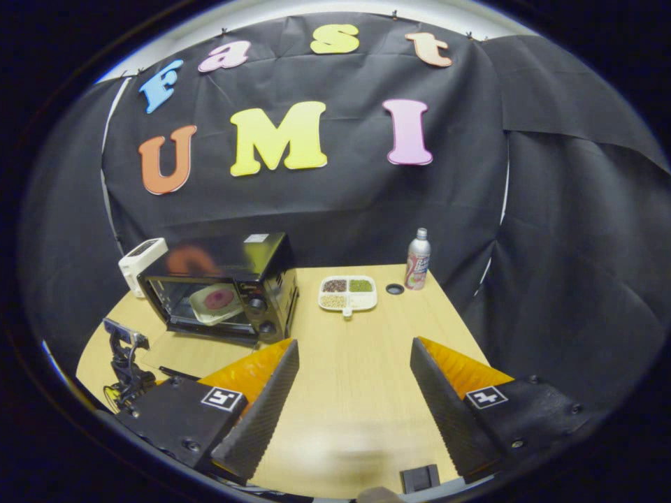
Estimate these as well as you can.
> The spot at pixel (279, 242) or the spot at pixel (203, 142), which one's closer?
the spot at pixel (279, 242)
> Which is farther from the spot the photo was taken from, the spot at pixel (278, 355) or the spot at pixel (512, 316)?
the spot at pixel (512, 316)
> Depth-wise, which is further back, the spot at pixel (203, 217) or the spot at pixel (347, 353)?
the spot at pixel (203, 217)
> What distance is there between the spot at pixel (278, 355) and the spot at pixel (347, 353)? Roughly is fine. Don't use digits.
thirteen inches
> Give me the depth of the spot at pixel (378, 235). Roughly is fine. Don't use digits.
thirty-one inches
